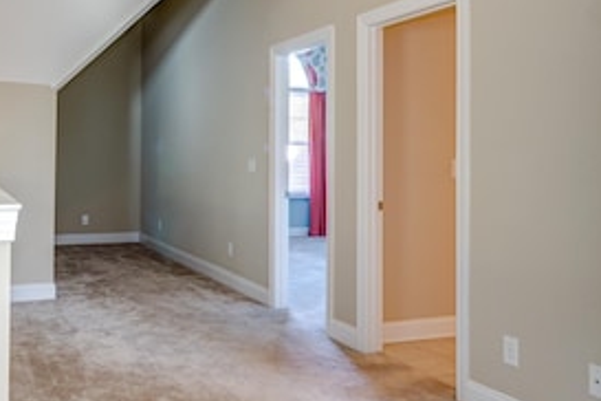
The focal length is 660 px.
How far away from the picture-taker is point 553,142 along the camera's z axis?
2867 millimetres

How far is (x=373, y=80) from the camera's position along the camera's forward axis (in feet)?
13.2

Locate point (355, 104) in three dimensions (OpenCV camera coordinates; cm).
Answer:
(33, -61, 414)

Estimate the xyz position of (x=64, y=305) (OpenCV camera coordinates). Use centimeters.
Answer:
(-191, 83, 519)

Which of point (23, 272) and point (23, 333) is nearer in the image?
point (23, 333)

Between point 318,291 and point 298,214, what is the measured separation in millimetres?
4159

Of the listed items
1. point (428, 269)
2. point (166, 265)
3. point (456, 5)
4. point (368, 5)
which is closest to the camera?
point (456, 5)

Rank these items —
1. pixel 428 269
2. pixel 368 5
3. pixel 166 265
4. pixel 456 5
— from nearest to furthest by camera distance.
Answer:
pixel 456 5, pixel 368 5, pixel 428 269, pixel 166 265

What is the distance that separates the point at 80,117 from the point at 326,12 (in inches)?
210

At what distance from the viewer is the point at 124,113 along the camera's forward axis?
8886mm

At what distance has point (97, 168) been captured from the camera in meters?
8.75

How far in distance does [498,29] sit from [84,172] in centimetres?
681

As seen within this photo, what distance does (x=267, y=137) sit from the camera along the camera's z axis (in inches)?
205

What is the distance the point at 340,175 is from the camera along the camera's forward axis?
171 inches

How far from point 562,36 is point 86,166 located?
713 cm

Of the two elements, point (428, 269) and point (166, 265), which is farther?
point (166, 265)

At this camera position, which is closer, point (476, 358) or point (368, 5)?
point (476, 358)

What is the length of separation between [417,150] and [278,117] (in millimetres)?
1151

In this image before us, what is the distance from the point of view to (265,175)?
5.26 m

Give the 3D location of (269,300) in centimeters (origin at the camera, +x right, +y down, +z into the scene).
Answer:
(-26, 77, 526)

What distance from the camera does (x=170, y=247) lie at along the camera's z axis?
7552 mm

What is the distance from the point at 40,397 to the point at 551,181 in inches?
102

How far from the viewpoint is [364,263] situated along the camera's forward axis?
415cm
